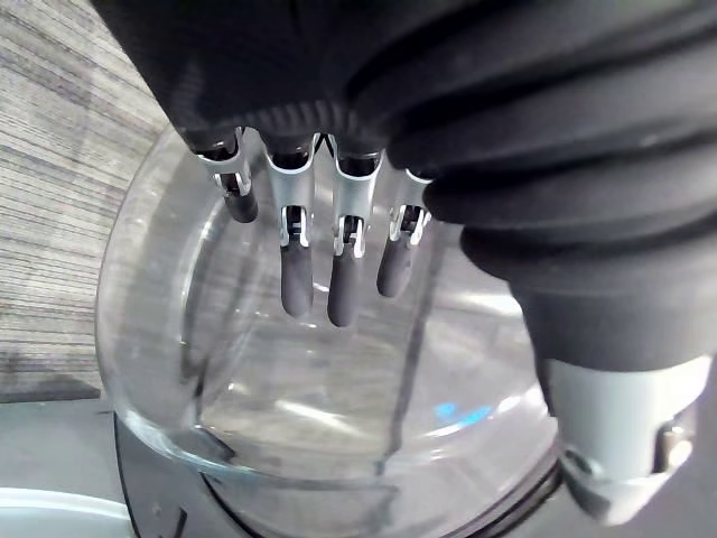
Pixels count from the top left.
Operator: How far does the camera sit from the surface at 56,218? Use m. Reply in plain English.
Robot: Relative to the camera, the surface at 56,218 sits at a depth of 0.426 m.
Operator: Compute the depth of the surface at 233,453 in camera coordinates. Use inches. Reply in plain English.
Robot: The surface at 233,453 has a depth from the camera of 8.0 in.
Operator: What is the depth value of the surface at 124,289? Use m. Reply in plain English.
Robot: The estimated depth of the surface at 124,289 from the camera is 0.224 m.
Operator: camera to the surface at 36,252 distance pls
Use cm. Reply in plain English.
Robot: The surface at 36,252 has a depth from the camera of 41.5 cm.
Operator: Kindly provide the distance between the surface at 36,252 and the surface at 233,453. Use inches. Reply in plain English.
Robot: Measured in 3D, the distance from the surface at 36,252 to the surface at 233,453 is 16.2 in.
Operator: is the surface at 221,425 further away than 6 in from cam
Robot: yep
